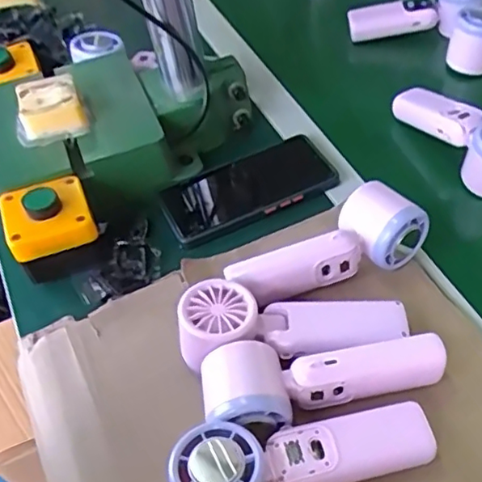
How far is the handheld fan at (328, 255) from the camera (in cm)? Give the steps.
Endpoints: (258, 305), (419, 206)
Physical span ~ 15.1 cm
Span in pixels = sqrt((419 - 258)**2 + (305 - 206)**2) = 189 px
Focal length ~ 580 px
Depth = focal length * physical span / span in pixels = 580 * 15.1 / 189 = 46.3 cm
